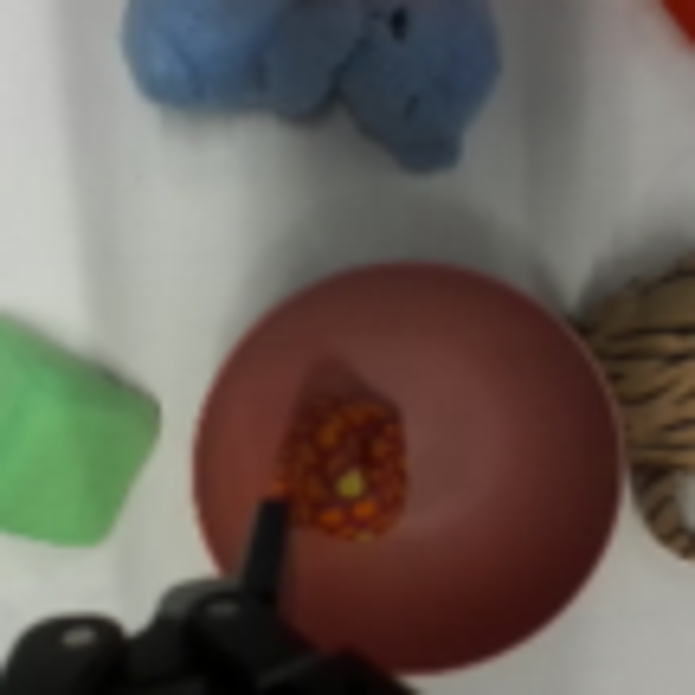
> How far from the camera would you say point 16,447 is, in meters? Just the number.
0.328
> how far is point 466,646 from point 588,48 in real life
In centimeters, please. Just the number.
26.8
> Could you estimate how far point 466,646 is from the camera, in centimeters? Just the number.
32.9
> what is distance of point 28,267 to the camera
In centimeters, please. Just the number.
36.8
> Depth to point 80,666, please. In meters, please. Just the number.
0.094
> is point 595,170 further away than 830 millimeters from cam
No
